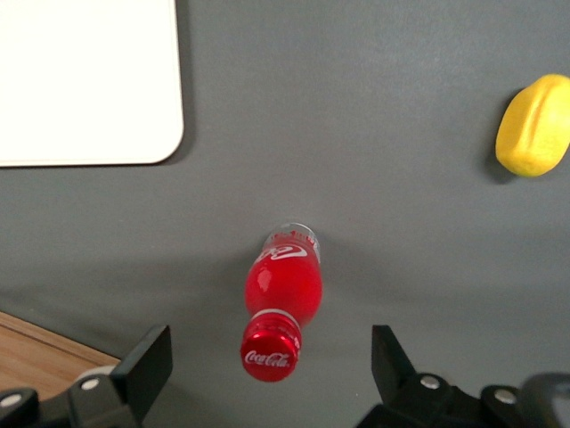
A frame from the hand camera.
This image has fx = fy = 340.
Question: what is distance of the spot at pixel column 269, row 143 to the camera
Answer: 0.319 meters

Question: Guess how far the spot at pixel column 153, row 124 is from the lens.
Answer: 0.315 meters

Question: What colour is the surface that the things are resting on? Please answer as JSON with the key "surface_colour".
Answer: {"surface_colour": "grey"}

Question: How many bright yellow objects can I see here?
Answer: There is one bright yellow object.

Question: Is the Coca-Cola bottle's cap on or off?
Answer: On

Question: Is the bottle seen at column 282, row 295 nearer than 0.47 meters to the camera or not?
Answer: yes

Question: what is distance of the spot at pixel column 350, row 293 to the camera
Answer: 0.341 meters

